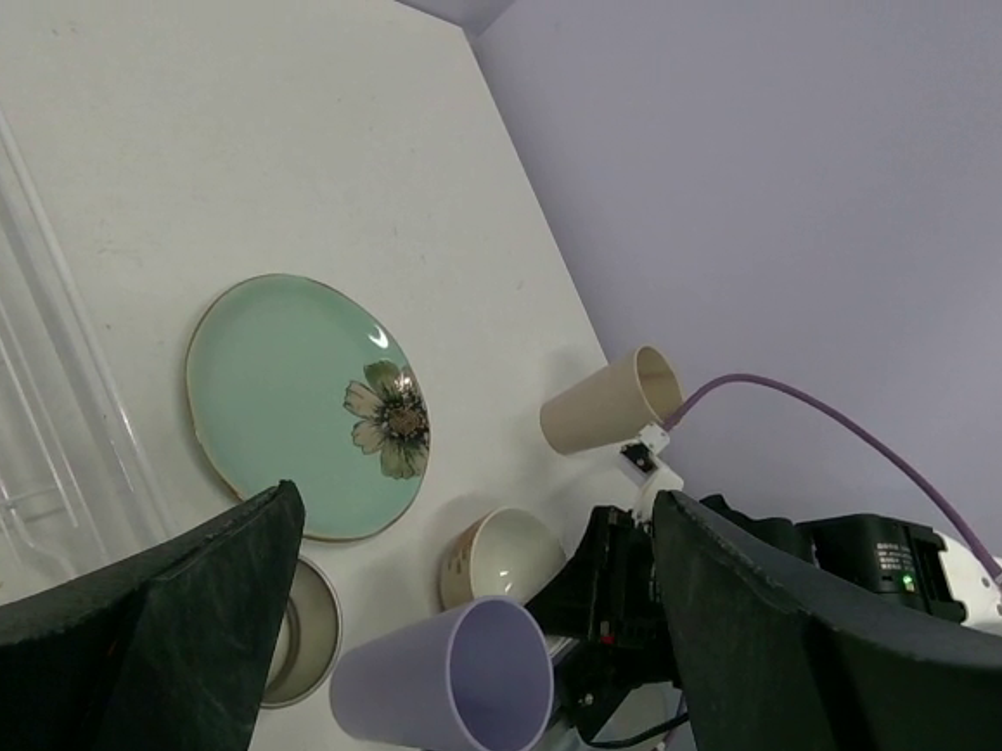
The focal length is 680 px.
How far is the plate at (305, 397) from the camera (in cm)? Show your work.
True span ≈ 19.5 cm
Opposite edges: (193, 340), (425, 471)
Apparent span = √((425 − 193)² + (471 − 340)²) = 266 px
Distance from the camera = focal length × true span / apparent span = 680 × 19.5 / 266 = 49.8 cm
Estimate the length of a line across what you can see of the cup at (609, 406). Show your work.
True span ≈ 14.5 cm
Opposite edges: (549, 440), (673, 371)
Apparent span = √((673 − 549)² + (440 − 371)²) = 142 px
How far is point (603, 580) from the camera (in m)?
0.507
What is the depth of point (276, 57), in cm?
59.8
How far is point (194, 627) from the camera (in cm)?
10.0
